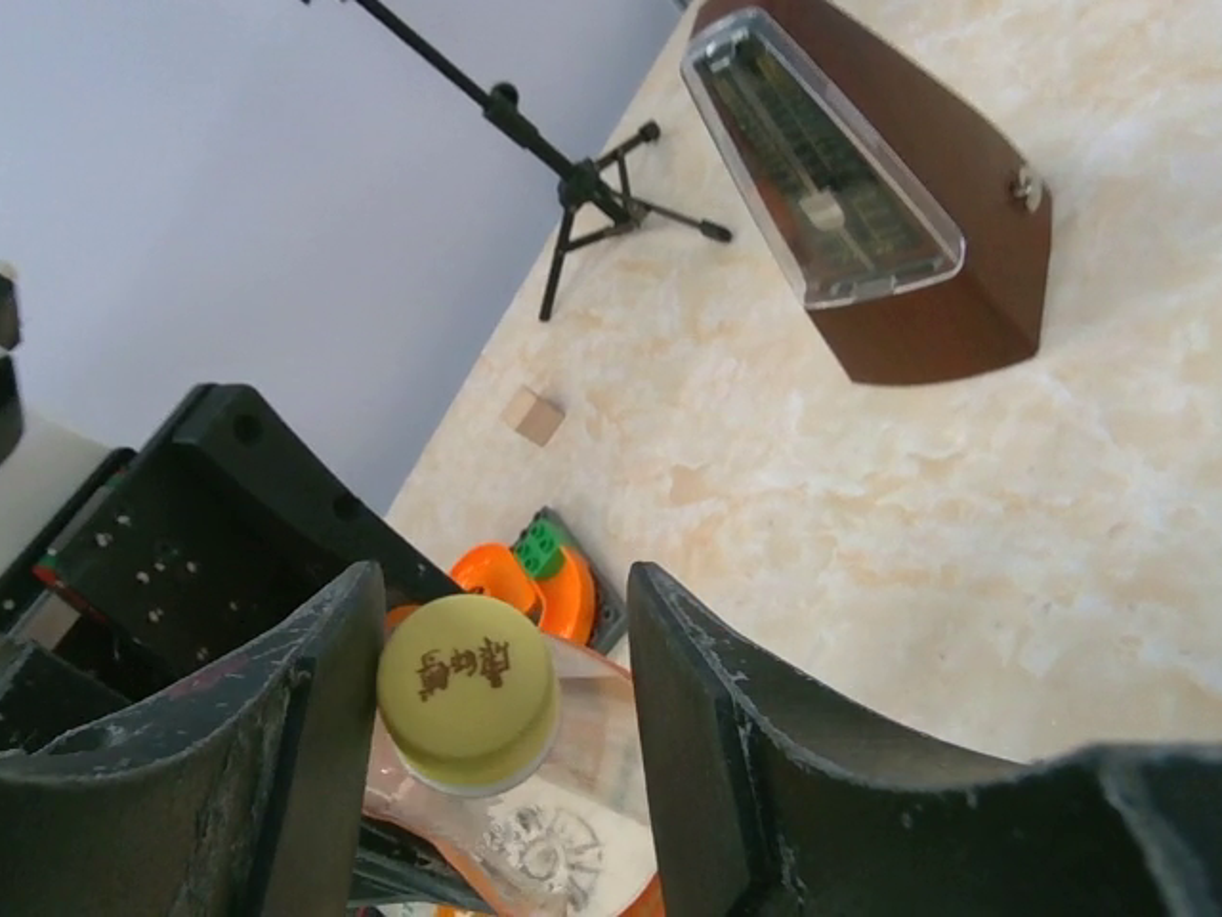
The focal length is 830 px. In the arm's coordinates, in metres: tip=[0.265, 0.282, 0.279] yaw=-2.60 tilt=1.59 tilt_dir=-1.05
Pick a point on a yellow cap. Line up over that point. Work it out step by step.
Yellow cap: pixel (464, 669)
Where the gripper would land: (1041, 872)
Error right in the image ≈ 0.002 m
Error up in the image ≈ -0.023 m, ignoring height (the point only appears above the landing spot because of the viewpoint)
Image right, in the arm's axes = (cos(yaw), sin(yaw)) = (cos(-2.60), sin(-2.60)) = (-0.857, -0.516)
Image up, in the arm's axes = (-sin(yaw), cos(yaw)) = (0.516, -0.857)
Move = error right × image right + error up × image up = 0.002 × (-0.857, -0.516) + (-0.023) × (0.516, -0.857) = (-0.014, 0.019) m
New position = tip + move = (0.265, 0.282) + (-0.014, 0.019) = (0.251, 0.301) m
Distance to move = √((-0.014)² + 0.019²) = 0.024 m
Lined up to begin with (within 0.02 m)? 0.024 ≥ 0.02, so no
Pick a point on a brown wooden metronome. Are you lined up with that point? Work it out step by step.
Brown wooden metronome: pixel (896, 199)
Where the gripper would land: (1041, 872)
Error right in the image ≈ 0.073 m, ignoring height (the point only appears left of the landing spot because of the viewpoint)
Error up in the image ≈ 0.218 m
Image right, in the arm's axes = (cos(yaw), sin(yaw)) = (cos(-2.60), sin(-2.60)) = (-0.857, -0.516)
Image up, in the arm's axes = (-sin(yaw), cos(yaw)) = (0.516, -0.857)
Move = error right × image right + error up × image up = 0.073 × (-0.857, -0.516) + 0.218 × (0.516, -0.857) = (0.050, -0.224) m
New position = tip + move = (0.265, 0.282) + (0.050, -0.224) = (0.315, 0.058) m
Distance to move = √(0.050² + (-0.224)²) = 0.230 m
Lined up (within 0.02 m)? 0.230 ≥ 0.02, so no
